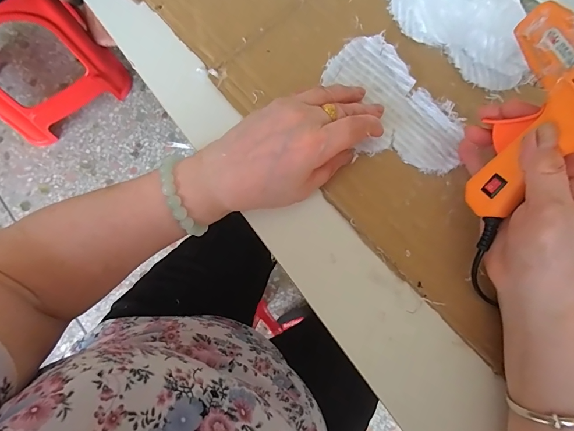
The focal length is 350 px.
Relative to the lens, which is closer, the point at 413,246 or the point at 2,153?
the point at 413,246

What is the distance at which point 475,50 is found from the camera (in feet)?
1.029

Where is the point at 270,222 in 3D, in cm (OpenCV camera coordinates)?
(-1.4, 0.6, 29.2)

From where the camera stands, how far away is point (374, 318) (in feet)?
0.916

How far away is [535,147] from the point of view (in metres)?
0.214

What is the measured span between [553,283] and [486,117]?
0.410 ft

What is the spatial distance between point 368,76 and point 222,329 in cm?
29.0

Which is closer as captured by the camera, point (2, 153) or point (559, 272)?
point (559, 272)

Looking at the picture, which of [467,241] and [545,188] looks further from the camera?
[467,241]

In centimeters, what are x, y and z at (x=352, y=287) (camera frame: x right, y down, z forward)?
(5.4, 5.9, 28.4)

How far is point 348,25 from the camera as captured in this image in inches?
12.69

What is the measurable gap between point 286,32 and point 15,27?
140.8 centimetres

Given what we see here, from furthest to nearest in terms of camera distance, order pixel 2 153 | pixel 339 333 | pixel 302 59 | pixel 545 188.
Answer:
1. pixel 2 153
2. pixel 302 59
3. pixel 339 333
4. pixel 545 188

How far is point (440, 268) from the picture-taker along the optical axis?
0.920 feet

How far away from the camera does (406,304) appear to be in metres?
0.281

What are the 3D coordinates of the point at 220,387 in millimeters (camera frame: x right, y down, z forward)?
(-47, 120, 243)

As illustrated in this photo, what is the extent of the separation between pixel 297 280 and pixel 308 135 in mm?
116

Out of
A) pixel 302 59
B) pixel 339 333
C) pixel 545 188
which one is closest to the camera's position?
pixel 545 188

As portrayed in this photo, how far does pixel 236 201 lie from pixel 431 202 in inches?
6.42

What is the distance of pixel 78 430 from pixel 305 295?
0.551 feet

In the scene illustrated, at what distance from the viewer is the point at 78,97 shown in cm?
107.1

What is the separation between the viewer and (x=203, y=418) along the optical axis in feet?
0.715

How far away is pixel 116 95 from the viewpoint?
115.3 cm
